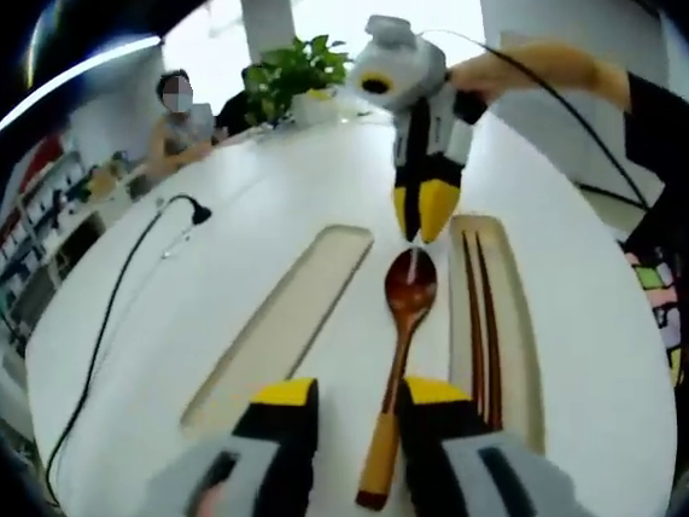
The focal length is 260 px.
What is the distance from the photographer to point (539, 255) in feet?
0.604

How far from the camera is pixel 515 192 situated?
274 mm

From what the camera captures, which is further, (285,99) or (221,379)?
(285,99)

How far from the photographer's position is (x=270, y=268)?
0.781 ft

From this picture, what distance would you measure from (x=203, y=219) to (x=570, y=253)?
48.4cm

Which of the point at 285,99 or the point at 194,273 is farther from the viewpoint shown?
the point at 285,99

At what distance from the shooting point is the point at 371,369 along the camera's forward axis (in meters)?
0.145

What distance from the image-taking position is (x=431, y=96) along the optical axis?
0.164 m

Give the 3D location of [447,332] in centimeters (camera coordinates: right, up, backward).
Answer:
(6.7, -4.9, -15.2)

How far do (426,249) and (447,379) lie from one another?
12.2 centimetres

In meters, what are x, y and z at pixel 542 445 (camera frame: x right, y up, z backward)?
(0.107, -0.102, -0.076)

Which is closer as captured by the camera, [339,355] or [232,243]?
[339,355]

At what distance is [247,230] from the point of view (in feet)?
1.002

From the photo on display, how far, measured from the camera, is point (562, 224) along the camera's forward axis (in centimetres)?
21.1

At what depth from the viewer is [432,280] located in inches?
6.95

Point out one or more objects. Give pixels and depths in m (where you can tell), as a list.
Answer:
- white case (284, 321): 0.185 m
- black cable (110, 307)
- wooden spoon (404, 331): 0.153 m

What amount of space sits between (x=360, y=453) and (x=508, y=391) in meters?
0.092

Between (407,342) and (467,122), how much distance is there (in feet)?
0.534
